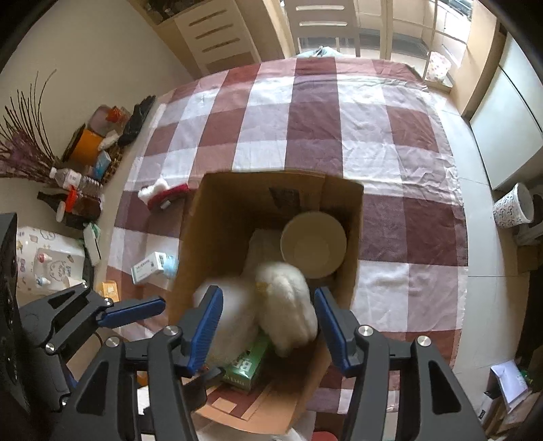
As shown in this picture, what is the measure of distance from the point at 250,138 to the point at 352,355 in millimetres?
381

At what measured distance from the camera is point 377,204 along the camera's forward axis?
293mm

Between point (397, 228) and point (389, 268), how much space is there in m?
0.06

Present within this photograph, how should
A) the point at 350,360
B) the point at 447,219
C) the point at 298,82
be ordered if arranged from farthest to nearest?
the point at 298,82
the point at 447,219
the point at 350,360

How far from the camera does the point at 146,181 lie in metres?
0.44

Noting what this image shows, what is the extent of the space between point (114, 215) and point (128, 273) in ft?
0.60

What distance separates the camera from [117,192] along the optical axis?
47.1cm

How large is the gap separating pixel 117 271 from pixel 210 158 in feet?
1.16

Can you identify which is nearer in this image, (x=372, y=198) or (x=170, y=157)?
(x=372, y=198)

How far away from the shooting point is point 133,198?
0.44 m

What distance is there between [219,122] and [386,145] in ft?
1.13

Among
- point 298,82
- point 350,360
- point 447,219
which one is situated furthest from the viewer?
point 298,82

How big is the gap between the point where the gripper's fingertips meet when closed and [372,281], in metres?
0.21

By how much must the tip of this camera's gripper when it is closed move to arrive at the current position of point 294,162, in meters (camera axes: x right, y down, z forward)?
(0.040, -0.152, 0.199)

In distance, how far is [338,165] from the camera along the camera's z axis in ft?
1.02

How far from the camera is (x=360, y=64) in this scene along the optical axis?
33.6 centimetres

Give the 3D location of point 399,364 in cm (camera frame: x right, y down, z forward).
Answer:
(5.6, 5.7, 6.3)

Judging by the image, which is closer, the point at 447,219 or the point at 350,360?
the point at 350,360

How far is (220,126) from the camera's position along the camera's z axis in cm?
39.9

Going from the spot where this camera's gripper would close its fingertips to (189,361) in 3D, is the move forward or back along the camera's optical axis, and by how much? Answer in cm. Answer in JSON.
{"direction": "back", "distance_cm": 6.9}

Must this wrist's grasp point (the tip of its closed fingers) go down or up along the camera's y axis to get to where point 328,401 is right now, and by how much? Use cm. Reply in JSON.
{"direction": "down", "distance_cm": 22.2}

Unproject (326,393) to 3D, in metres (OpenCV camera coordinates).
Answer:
(0.085, 0.242, 0.233)

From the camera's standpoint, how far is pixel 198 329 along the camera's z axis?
0.251ft

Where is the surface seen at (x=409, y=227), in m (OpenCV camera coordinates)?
(0.215, -0.008, 0.269)

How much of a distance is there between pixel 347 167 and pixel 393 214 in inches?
4.15

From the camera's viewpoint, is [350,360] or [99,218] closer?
[350,360]

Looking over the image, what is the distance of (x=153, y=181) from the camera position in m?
0.43
